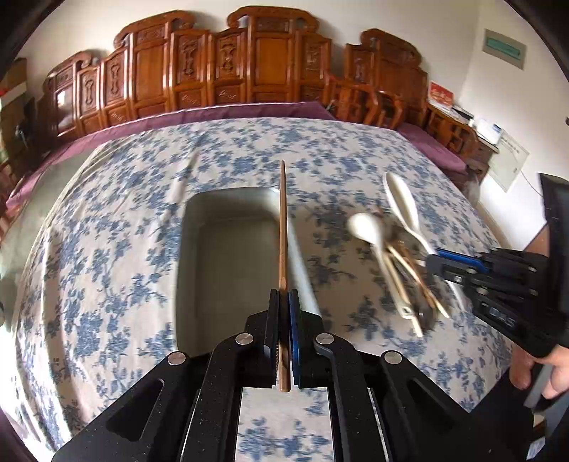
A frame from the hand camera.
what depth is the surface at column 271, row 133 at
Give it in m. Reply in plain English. The surface at column 271, row 133 sits 0.515 meters from the camera.
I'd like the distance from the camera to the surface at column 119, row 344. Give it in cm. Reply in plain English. From the viewpoint of this photo, the surface at column 119, row 344 is 17.5 centimeters away.
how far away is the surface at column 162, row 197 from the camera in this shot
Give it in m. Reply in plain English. The camera is separated from the surface at column 162, row 197 by 0.329 meters.
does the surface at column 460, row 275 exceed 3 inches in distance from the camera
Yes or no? Yes.
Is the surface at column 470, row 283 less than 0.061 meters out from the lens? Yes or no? No.
